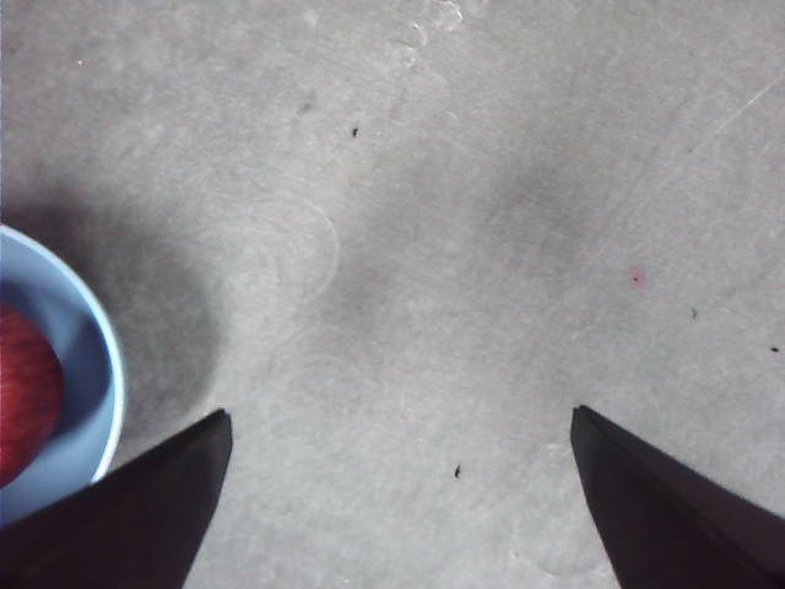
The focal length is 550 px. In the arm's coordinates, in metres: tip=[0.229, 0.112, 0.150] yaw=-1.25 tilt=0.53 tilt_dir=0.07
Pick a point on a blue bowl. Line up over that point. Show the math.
Blue bowl: pixel (39, 285)
Going straight down, the gripper lands at: (360, 395)
Error right in the image ≈ -0.125 m
Error up in the image ≈ 0.043 m
Image right, in the arm's axes = (cos(yaw), sin(yaw)) = (cos(-1.25), sin(-1.25)) = (0.315, -0.949)
Image up, in the arm's axes = (-sin(yaw), cos(yaw)) = (0.949, 0.315)
Move = error right * image right + error up * image up = -0.125 * (0.315, -0.949) + 0.043 * (0.949, 0.315) = (0.001, 0.132) m
New position = tip + move = (0.229, 0.112) + (0.001, 0.132) = (0.230, 0.244) m
Distance to move = sqrt(0.001^2 + 0.132^2) = 0.132 m
Lined up already (within 0.02 m)? 0.132 >= 0.02, so no
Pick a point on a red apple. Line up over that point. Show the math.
Red apple: pixel (31, 373)
Going straight down, the gripper lands at: (360, 395)
Error right in the image ≈ -0.115 m
Error up in the image ≈ 0.010 m
Image right, in the arm's axes = (cos(yaw), sin(yaw)) = (cos(-1.25), sin(-1.25)) = (0.315, -0.949)
Image up, in the arm's axes = (-sin(yaw), cos(yaw)) = (0.949, 0.315)
Move = error right * image right + error up * image up = -0.115 * (0.315, -0.949) + 0.010 * (0.949, 0.315) = (-0.027, 0.112) m
New position = tip + move = (0.229, 0.112) + (-0.027, 0.112) = (0.202, 0.224) m
Distance to move = sqrt((-0.027)^2 + 0.112^2) = 0.115 m
Lined up already (within 0.02 m)? 0.115 >= 0.02, so no
